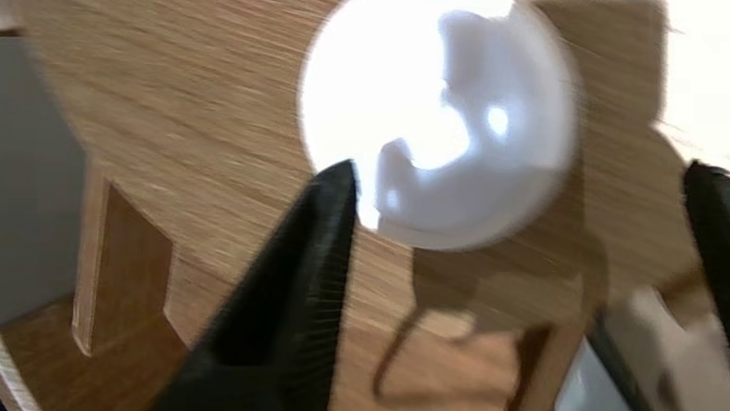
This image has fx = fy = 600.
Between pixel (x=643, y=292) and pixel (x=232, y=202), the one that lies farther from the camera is pixel (x=232, y=202).
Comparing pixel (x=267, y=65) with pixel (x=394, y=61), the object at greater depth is pixel (x=267, y=65).
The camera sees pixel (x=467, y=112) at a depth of 16.1 centimeters.
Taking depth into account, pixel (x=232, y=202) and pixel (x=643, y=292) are 17.7 centimeters apart.
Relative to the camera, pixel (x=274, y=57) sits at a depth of 24.8 centimeters.
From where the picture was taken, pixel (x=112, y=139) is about 29.6 centimeters away.
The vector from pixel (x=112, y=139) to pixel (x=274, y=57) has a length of 9.7 centimeters.
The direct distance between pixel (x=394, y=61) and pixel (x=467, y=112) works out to 2.6 centimeters.
